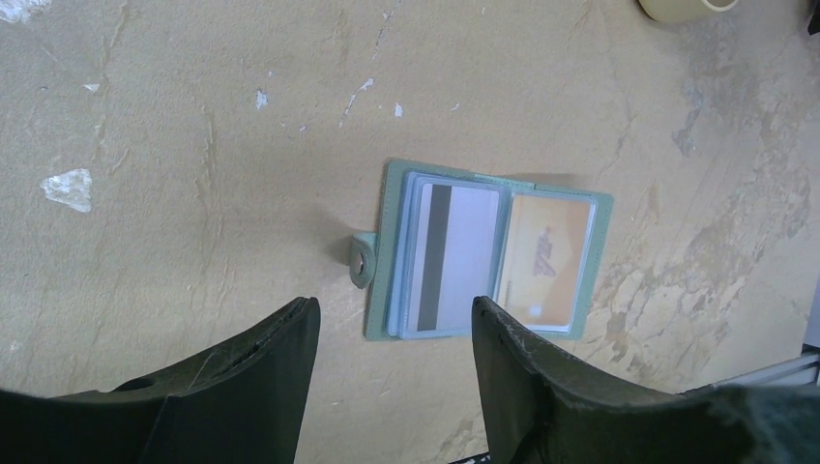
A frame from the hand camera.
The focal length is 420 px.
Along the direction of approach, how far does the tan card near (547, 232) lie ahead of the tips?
10.0 cm.
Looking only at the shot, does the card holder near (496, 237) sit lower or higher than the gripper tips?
Higher.
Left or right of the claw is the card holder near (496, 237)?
Right.
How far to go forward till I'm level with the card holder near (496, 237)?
9.1 cm.
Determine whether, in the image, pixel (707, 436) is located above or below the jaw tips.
Below.
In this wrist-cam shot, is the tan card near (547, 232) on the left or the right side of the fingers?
Right.
